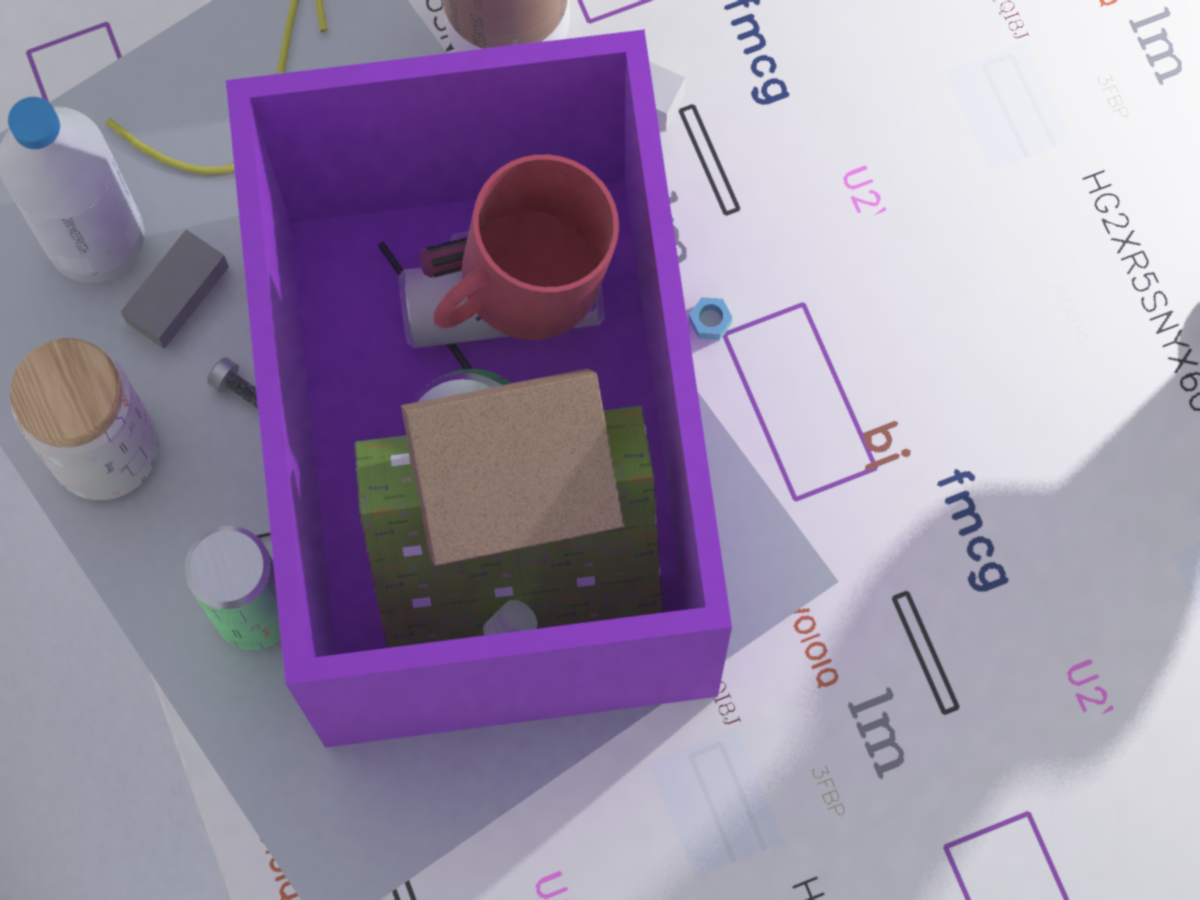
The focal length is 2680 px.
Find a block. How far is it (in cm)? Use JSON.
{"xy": [175, 289], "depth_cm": 181.9}
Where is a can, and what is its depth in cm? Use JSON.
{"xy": [235, 586], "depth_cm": 165.0}
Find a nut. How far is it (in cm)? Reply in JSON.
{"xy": [710, 306], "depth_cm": 183.1}
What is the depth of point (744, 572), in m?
1.788
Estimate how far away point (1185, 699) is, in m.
1.764
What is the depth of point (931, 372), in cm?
182.7
